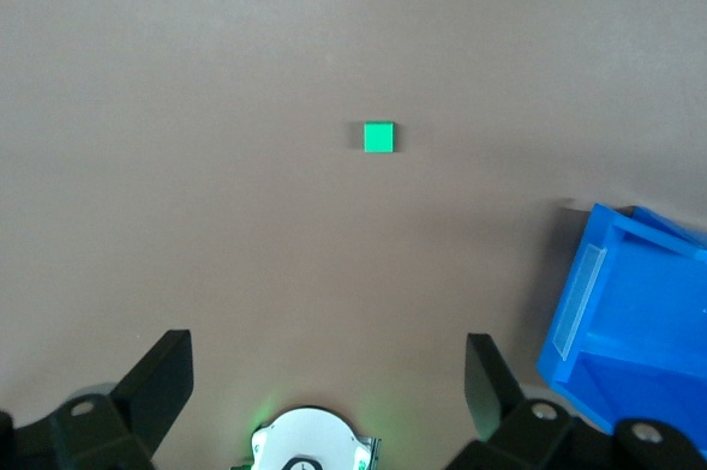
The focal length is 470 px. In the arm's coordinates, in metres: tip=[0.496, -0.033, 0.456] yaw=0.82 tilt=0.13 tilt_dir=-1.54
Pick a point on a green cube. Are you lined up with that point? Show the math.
Green cube: pixel (377, 133)
Going straight down, the gripper lands at: (384, 171)
Offset right in the image ≈ -0.007 m
Offset up in the image ≈ 0.052 m
Image right, in the arm's axes = (cos(yaw), sin(yaw)) = (cos(0.82), sin(0.82)) = (0.682, 0.731)
Image up, in the arm's axes = (-sin(yaw), cos(yaw)) = (-0.731, 0.682)
Move = offset right * image right + offset up * image up = -0.007 * (0.682, 0.731) + 0.052 * (-0.731, 0.682) = (-0.043, 0.030) m
Target = tip + move = (0.496, -0.033) + (-0.043, 0.030) = (0.453, -0.003) m
Length of the move = sqrt((-0.043)^2 + 0.030^2) = 0.052 m
Lined up (within 0.02 m)? 0.052 >= 0.02, so no
